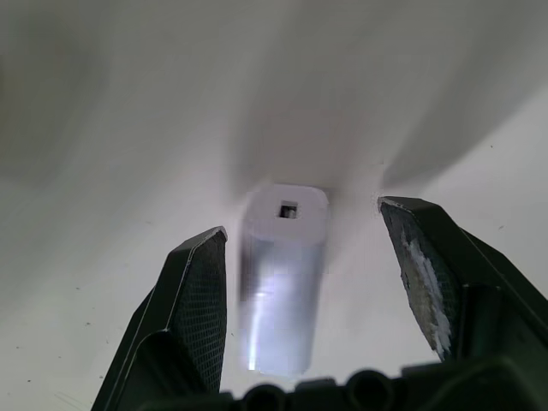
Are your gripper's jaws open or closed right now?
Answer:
Open
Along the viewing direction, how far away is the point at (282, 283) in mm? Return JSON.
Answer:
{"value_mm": 93}
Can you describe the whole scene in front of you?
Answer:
I see a pale, rounded rectangular object on a whitish surface, with soft shadows around it. My two black gripper fingers are on either side of it, and the right one has a worn, whitish patch on its inner face. There are a few small dark specks on the surface.
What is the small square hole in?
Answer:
The end of the pale block-like object
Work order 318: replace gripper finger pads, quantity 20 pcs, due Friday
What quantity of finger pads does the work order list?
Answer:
20 pcs
